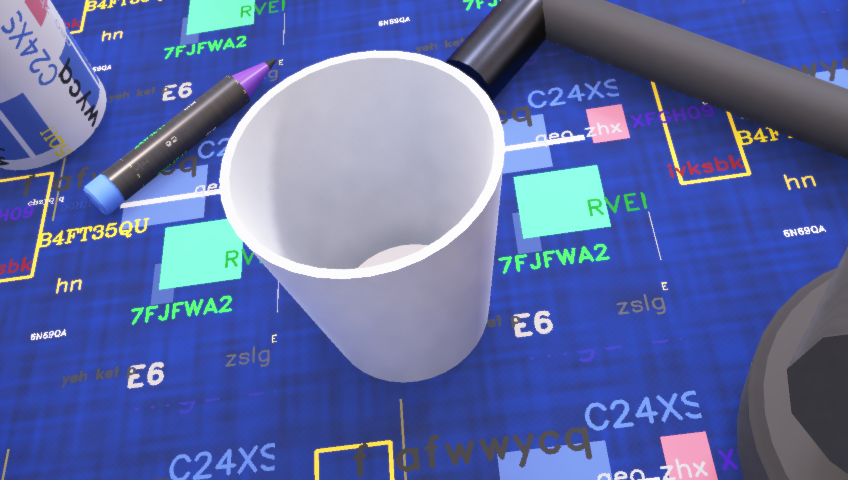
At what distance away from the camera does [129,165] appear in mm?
403

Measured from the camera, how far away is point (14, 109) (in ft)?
1.293

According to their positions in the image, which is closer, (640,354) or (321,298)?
(321,298)

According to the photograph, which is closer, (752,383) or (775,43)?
(752,383)

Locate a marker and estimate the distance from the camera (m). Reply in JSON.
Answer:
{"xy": [174, 138], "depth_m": 0.410}

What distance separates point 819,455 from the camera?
271 mm

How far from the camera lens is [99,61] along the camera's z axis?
466 mm

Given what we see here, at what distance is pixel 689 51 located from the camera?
1.244ft

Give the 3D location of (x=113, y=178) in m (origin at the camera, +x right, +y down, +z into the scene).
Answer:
(-0.134, -0.026, 0.400)

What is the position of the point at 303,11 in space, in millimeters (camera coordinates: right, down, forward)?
(-60, -114, 465)

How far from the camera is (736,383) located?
12.75 inches

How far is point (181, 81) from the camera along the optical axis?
449 mm

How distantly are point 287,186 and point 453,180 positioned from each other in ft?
0.193

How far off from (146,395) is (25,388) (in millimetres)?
51

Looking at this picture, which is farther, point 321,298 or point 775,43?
point 775,43

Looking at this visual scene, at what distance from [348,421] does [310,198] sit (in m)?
0.082

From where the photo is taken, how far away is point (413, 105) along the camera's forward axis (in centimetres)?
31.5

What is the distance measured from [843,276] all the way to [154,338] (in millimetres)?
259
